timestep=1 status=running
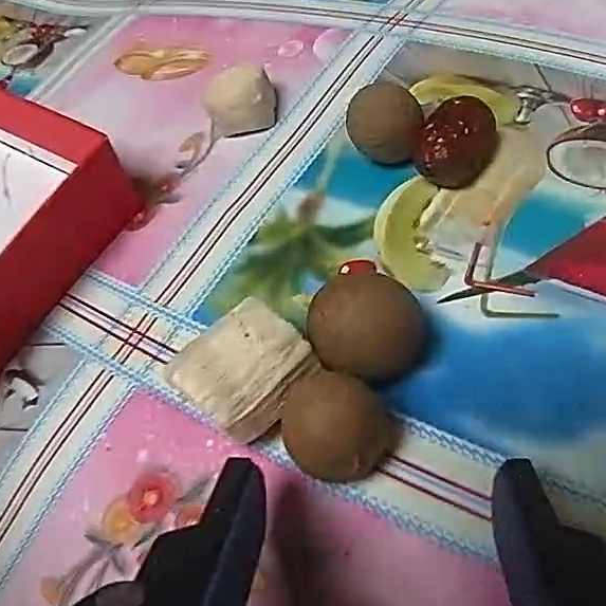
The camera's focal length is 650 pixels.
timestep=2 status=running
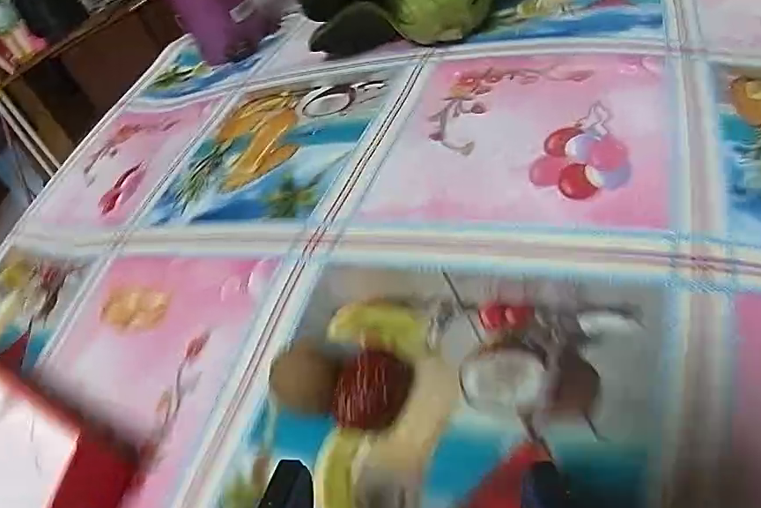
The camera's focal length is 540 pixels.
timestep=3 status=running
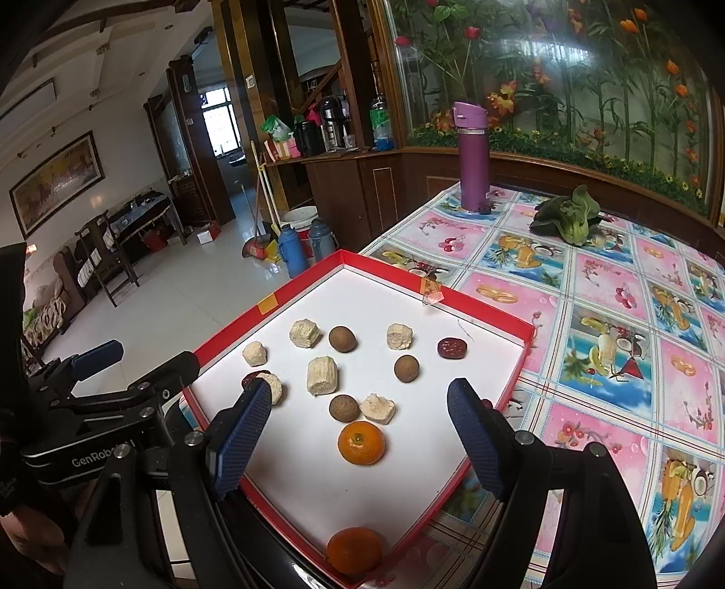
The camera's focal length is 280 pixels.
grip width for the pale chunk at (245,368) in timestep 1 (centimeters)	2.6
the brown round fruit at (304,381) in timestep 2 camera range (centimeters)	15.4
